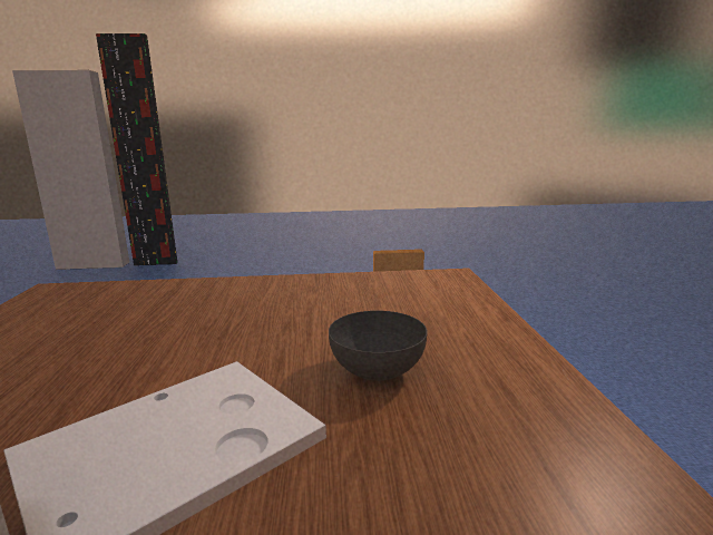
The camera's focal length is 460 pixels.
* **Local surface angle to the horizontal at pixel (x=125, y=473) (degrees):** 0°
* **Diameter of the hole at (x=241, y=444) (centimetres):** 3.8 centimeters
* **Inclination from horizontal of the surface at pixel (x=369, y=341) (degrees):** 48°
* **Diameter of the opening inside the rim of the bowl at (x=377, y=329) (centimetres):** 9.4 centimeters
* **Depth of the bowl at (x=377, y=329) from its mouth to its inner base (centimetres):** 4.3 centimeters
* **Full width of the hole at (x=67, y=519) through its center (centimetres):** 1.1 centimeters
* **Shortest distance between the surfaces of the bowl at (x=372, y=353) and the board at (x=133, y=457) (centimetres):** 5.9 centimeters
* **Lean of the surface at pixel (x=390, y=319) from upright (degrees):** 7°
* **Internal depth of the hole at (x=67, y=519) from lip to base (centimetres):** 0.7 centimeters
